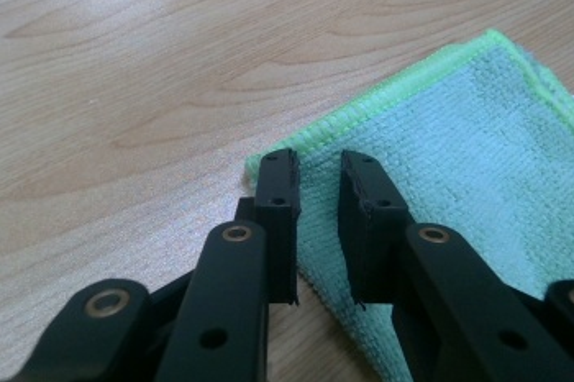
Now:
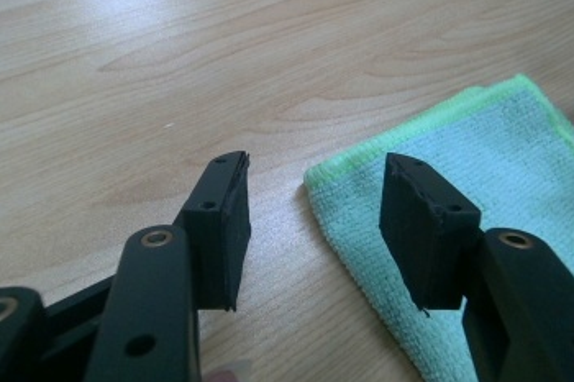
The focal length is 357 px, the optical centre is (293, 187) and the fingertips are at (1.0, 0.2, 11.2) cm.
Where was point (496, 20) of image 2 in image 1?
out of view
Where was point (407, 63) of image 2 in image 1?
[378, 19]
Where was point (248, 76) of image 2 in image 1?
[189, 39]
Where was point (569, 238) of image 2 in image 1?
[549, 218]
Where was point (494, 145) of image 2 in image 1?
[468, 114]
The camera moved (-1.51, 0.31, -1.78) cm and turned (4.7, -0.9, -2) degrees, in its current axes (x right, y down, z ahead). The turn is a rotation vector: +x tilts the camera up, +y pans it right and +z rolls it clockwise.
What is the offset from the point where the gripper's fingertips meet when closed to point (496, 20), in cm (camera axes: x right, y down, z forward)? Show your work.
In image 1: out of view, so can't triangulate
Depth ≈ 20.3 cm
Right of the camera = (x - centre x) × depth / focal length = (496 - 293) × 20.3 / 357 = 11.5 cm
Down from the camera = (y - centre y) × depth / focal length = (20 - 187) × 20.3 / 357 = -9.5 cm
Offset = (right, down, depth) - fingertips = (11.5, -9.5, 20.3) - (1.0, 0.2, 11.2) = (10.5, -9.7, 9.1) cm
If I closed now, would that point be between the fingertips? no
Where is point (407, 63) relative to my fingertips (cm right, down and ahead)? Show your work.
In image 1: (378, 19)
Lens distortion: small
With the camera's turn undone = (378, 19) rotated by (-4.7, 0.9, 2) degrees = (386, 56)
Shift in x = 386 - 407 = -21 px
Pixels from centre = 386 - 293 = 93 px
Depth = (focal length × move right - pixels from centre × move ahead) / shift = (357 × (-1.51) - 93 × (-1.78)) / (-21) = (-539.07 - (-165.54)) / (-21) = -373.53 / (-21) = 17.8 cm
Right of the camera = (x - centre x) × depth / focal length = (407 - 293) × 17.8 / 357 = 5.7 cm
Down from the camera = (y - centre y) × depth / focal length = (63 - 187) × 17.8 / 357 = -6.2 cm
Offset = (right, down, depth) - fingertips = (5.7, -6.2, 17.8) - (1.0, 0.2, 11.2) = (4.7, -6.4, 6.6) cm
If I closed now, would that point be between the fingertips? no
